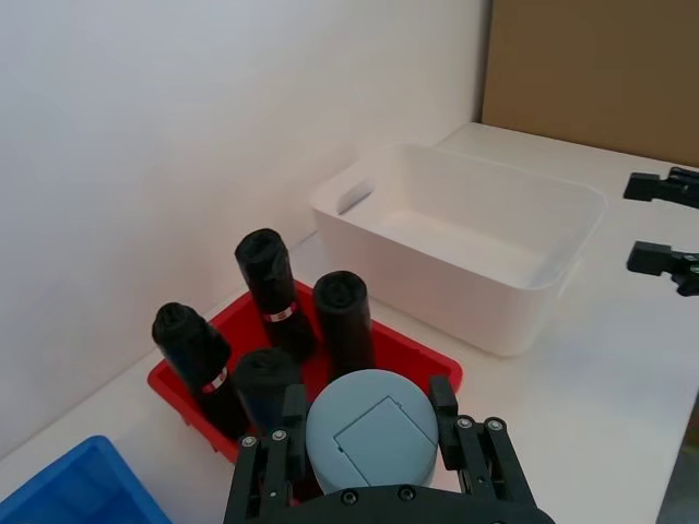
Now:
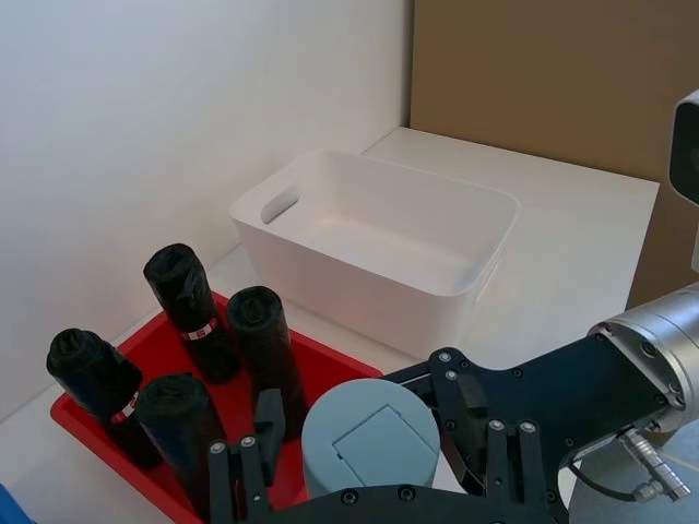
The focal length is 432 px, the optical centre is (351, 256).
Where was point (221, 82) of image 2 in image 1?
[303, 76]
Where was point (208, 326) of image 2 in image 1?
[289, 309]
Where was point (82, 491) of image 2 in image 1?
[173, 454]
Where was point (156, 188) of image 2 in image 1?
[241, 177]
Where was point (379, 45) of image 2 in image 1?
[455, 38]
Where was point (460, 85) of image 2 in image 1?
[538, 77]
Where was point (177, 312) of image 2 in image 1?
[263, 293]
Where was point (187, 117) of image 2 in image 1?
[271, 110]
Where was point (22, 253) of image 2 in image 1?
[127, 234]
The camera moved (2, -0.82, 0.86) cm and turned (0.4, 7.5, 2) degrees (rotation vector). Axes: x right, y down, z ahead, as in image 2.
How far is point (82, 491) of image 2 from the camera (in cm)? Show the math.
Same point in image 1: (173, 454)
Lens distortion: small
Corrected for the turn = (173, 454) rotated by (-0.4, -7.5, -2) degrees = (110, 478)
Parallax in x = 110 - 82 = 28 px
Pixels from centre = 110 - 351 = -241 px
Depth = (focal length * move right - pixels from centre * move ahead) / parallax = (432 * 2 - (-241) * 0.86) / 28 = (864 - (-207.26)) / 28 = 1071.26 / 28 = 38.3 cm
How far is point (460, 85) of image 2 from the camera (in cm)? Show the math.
Same point in image 1: (538, 77)
Lens distortion: small
Corrected for the turn = (538, 77) rotated by (-0.4, -7.5, -2) degrees = (468, 83)
Parallax in x = 468 - 460 = 8 px, too small to triangulate
Depth by eye ~ 82.4 cm
